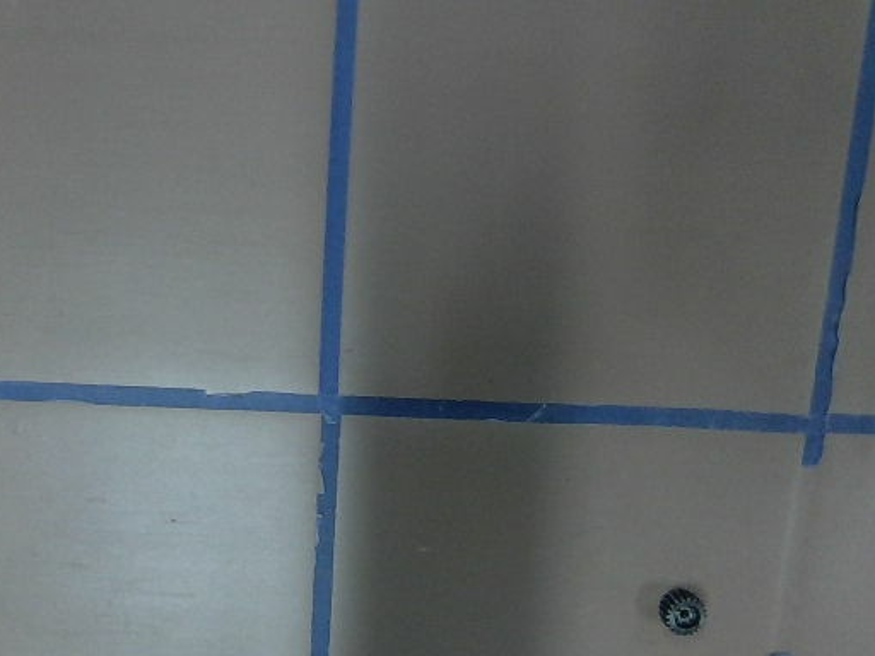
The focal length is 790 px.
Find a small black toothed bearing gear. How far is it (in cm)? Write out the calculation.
Position in the image: (682, 610)
Opposite edges: (664, 594), (699, 629)
Apparent span = sqrt((699 - 664)**2 + (629 - 594)**2) = 49 px
True span ~ 2.5 cm
Depth = focal length * true span / apparent span = 790 * 2.5 / 49 = 40.3 cm
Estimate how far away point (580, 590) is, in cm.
39.3
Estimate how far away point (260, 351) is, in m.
0.376
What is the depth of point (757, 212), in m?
0.361
